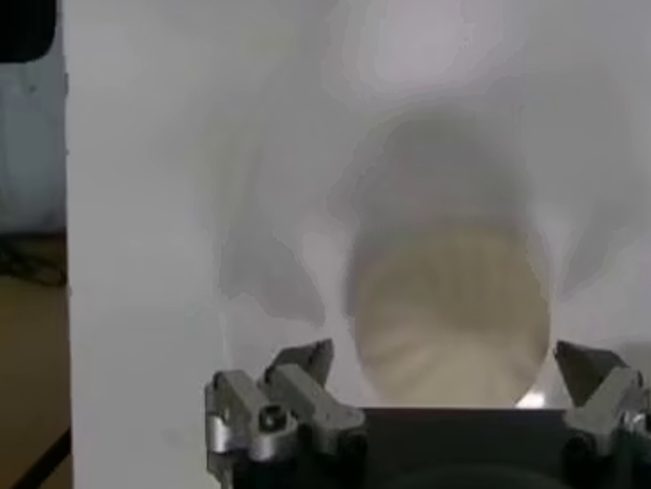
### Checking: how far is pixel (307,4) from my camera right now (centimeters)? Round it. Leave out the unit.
26

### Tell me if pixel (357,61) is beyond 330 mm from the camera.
nope

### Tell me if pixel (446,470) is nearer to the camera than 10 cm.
nope

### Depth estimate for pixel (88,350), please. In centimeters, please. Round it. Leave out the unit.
27

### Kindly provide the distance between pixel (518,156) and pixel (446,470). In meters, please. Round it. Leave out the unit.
0.16

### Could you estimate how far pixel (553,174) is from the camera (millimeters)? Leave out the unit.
250

